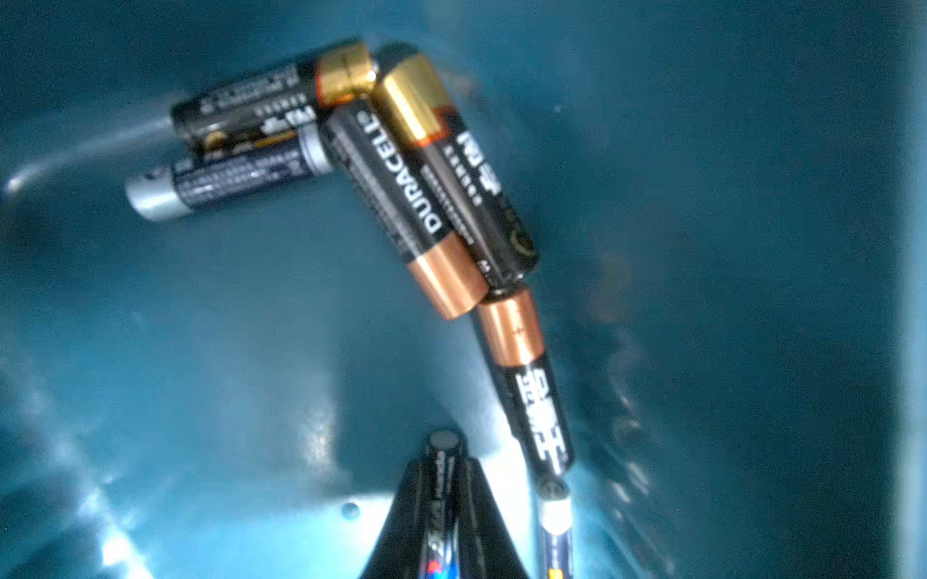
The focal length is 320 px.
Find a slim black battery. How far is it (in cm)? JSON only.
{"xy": [172, 191], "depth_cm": 7.2}
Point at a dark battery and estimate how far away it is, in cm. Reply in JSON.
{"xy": [400, 199], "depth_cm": 6.9}
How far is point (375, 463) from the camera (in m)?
0.09
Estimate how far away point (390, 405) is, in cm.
9.1
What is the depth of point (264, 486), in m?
0.09
